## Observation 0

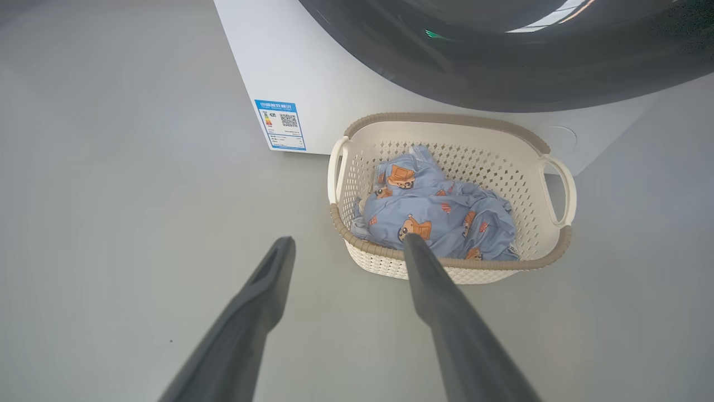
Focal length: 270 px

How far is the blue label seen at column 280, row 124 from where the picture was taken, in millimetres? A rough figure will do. Depth: 456 mm.
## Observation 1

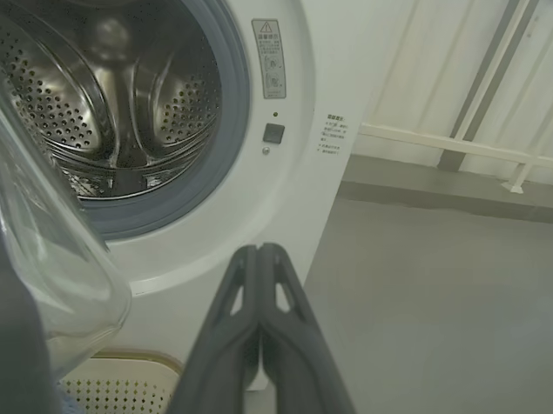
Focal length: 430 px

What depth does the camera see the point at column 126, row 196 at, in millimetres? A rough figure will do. Somewhere near 456 mm.
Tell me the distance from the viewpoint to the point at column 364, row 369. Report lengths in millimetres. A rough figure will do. 935 mm, roughly.
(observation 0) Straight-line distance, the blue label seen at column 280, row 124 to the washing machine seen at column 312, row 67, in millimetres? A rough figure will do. Looks like 129 mm.
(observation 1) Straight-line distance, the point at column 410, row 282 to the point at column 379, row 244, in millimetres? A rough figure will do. About 194 mm.
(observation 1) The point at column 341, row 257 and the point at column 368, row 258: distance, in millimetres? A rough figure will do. Straight line: 102 mm.
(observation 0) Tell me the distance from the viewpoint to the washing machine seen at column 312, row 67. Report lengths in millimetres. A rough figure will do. Maybe 358 mm.
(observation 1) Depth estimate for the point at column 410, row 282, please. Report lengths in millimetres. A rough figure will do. Roughly 1308 mm.
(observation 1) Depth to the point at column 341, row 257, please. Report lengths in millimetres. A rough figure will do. The depth is 1329 mm.
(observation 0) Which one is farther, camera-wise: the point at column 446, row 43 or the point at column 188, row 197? The point at column 188, row 197 is deeper.
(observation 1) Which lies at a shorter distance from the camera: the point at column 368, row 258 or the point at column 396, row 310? The point at column 396, row 310 is closer.
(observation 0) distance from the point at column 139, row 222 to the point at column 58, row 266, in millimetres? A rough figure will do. It comes to 136 mm.
